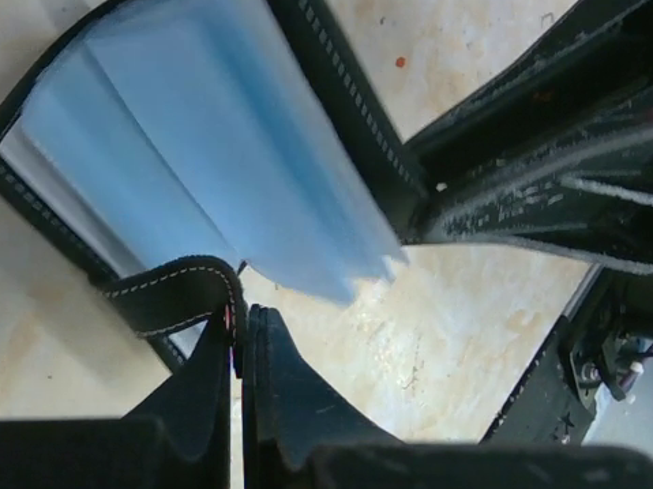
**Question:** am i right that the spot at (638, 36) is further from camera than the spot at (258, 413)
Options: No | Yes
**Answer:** Yes

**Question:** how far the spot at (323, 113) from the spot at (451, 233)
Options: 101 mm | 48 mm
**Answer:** 48 mm

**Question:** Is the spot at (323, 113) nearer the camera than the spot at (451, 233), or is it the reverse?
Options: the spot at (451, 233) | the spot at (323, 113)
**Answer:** the spot at (323, 113)

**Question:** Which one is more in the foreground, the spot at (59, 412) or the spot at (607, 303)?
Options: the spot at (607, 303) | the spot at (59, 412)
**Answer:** the spot at (59, 412)

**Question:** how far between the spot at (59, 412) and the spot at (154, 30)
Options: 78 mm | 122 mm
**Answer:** 122 mm

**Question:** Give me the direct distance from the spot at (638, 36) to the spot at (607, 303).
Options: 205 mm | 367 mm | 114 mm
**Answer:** 367 mm

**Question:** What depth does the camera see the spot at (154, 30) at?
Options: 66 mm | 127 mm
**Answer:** 127 mm

